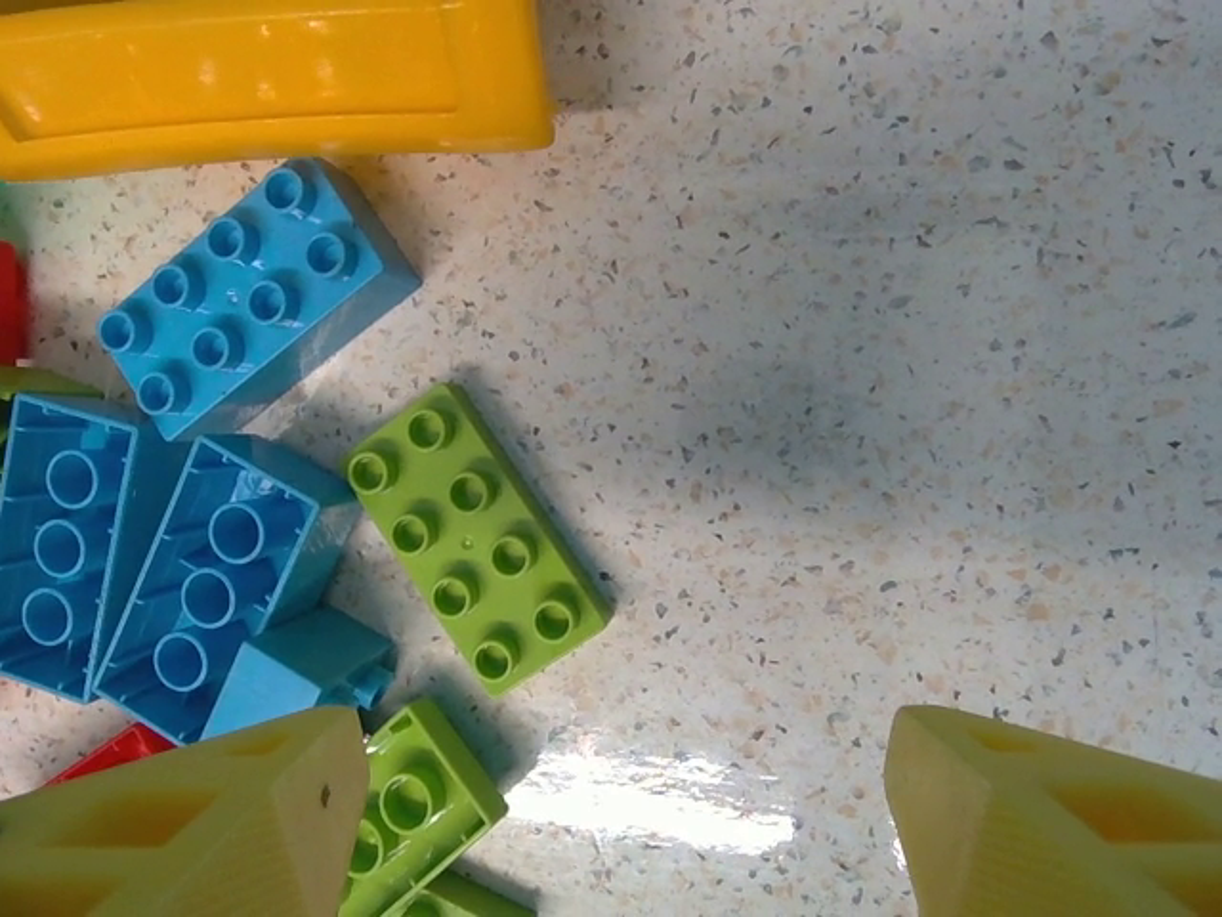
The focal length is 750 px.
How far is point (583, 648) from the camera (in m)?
0.169
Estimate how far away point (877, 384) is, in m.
0.155
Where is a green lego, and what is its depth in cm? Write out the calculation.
Location: (434, 478)
Endpoints: (393, 419), (554, 658)
Size in the image = √((554 - 393)² + (658 - 419)²) = 288 px
Physical size ≈ 6.2 cm
Distance from the camera = focal length · physical size / size in the image = 750 · 6.2 / 288 = 16.1 cm
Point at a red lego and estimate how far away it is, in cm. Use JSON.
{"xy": [138, 740], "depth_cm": 16.6}
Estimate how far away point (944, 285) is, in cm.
15.2
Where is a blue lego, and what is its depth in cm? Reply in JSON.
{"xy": [298, 268], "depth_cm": 15.5}
